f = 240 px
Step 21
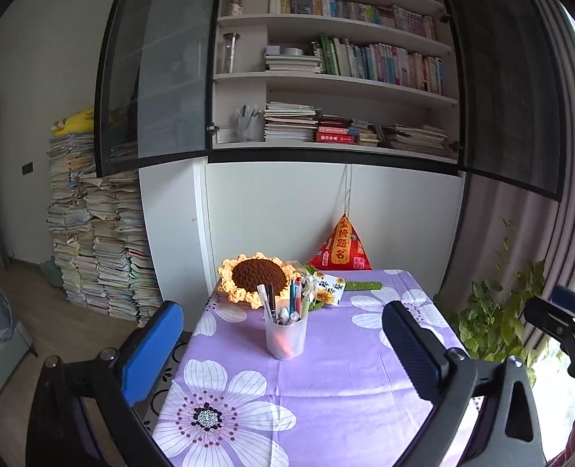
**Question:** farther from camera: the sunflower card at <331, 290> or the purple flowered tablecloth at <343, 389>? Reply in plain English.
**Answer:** Between the sunflower card at <331, 290> and the purple flowered tablecloth at <343, 389>, the greater distance from the camera belongs to the sunflower card.

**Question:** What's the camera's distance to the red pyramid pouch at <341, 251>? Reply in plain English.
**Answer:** In this image, the depth of the red pyramid pouch at <341, 251> is roughly 76.5cm.

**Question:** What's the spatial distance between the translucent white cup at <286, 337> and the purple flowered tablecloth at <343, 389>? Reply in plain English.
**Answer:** The actual distance between the translucent white cup at <286, 337> and the purple flowered tablecloth at <343, 389> is close to 13.7cm.

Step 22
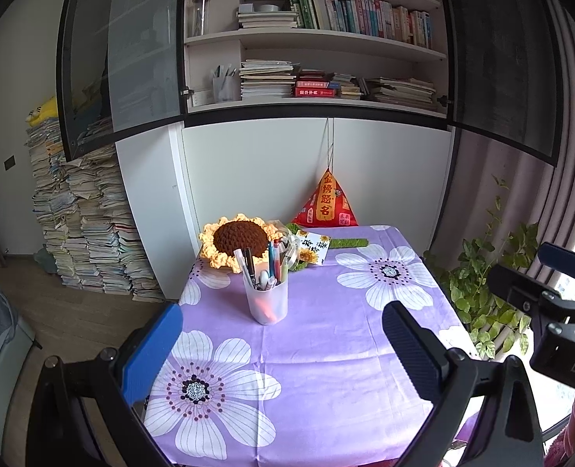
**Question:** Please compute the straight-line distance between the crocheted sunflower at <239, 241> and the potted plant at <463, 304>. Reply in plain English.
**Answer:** The distance from the crocheted sunflower at <239, 241> to the potted plant at <463, 304> is 65.5cm.

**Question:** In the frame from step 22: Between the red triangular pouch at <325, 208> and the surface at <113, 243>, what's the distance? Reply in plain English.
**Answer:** As the crow flies, the red triangular pouch at <325, 208> to the surface at <113, 243> is 100.3cm.

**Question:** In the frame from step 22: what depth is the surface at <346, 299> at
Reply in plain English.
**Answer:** Along the camera's viewing axis, the surface at <346, 299> is 46.6cm out.

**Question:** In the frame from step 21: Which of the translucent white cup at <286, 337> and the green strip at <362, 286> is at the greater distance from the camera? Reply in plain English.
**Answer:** Of the translucent white cup at <286, 337> and the green strip at <362, 286>, the more remote from the camera is the green strip.

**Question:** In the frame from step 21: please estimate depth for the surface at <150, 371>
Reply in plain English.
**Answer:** The surface at <150, 371> lies at roughly 7.1cm from the camera.

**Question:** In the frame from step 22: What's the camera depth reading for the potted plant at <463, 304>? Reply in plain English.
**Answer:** The depth of the potted plant at <463, 304> is 54.2cm.

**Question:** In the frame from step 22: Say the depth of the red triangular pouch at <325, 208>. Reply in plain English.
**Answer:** The red triangular pouch at <325, 208> is at a depth of 74.8cm.

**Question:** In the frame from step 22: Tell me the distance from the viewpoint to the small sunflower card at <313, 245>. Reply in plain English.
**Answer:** The small sunflower card at <313, 245> is at a depth of 58.3cm.

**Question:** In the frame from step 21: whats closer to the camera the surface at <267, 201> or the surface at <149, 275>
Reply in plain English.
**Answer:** Measured from the camera, the closer of the surface at <267, 201> and the surface at <149, 275> is the surface at <267, 201>.

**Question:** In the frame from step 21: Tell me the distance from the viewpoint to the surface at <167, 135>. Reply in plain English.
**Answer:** The distance between the lens and the surface at <167, 135> is 55.3cm.

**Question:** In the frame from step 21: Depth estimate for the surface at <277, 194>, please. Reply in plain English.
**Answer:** The image puts the surface at <277, 194> at a depth of 83.4cm.

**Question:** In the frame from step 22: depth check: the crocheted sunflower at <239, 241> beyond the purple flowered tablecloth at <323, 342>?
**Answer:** Yes.

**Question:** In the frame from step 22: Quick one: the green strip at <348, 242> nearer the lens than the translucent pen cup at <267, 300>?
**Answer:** No.

